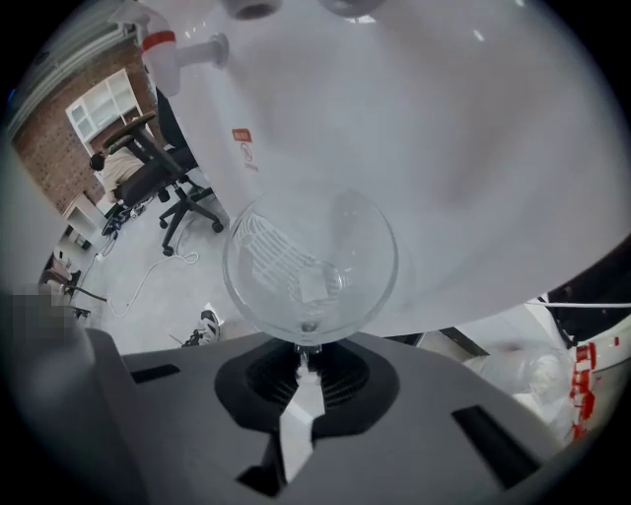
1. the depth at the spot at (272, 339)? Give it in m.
About 0.076 m.
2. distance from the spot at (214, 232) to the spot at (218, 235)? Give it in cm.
Around 4.7 cm, point to point.
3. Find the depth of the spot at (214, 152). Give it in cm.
It's 13.5 cm away.
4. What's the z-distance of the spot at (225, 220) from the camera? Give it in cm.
Roughly 86.9 cm.
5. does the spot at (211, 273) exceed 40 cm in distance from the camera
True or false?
true
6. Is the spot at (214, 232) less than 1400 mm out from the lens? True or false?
true
